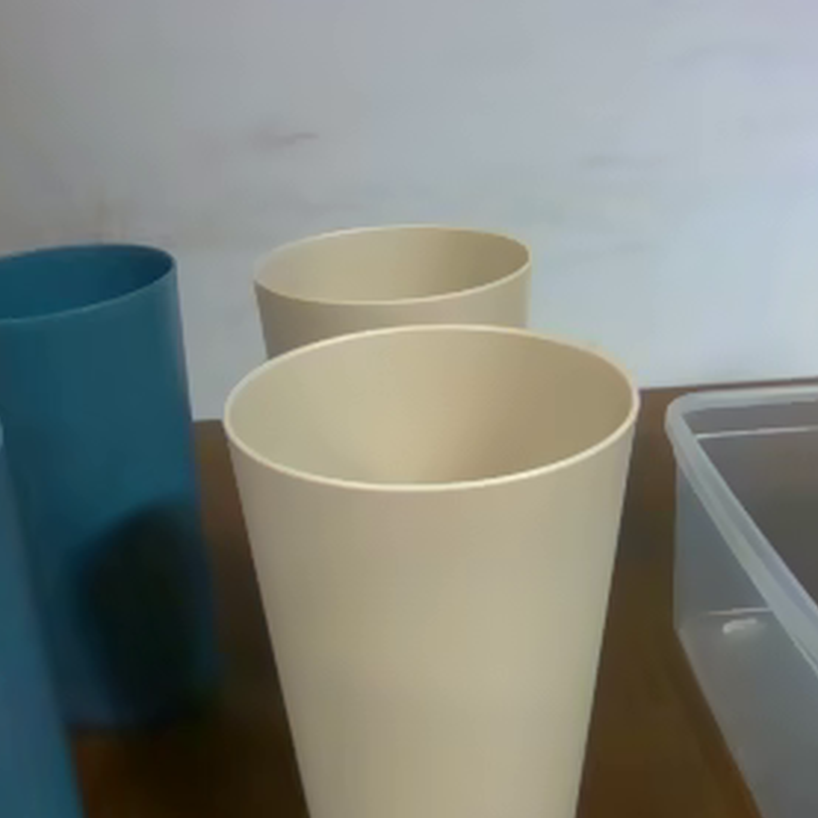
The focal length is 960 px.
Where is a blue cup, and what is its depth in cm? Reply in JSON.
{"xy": [48, 326], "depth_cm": 28.2}
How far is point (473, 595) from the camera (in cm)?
18.6
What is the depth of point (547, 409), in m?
0.239
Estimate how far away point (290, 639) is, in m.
0.213
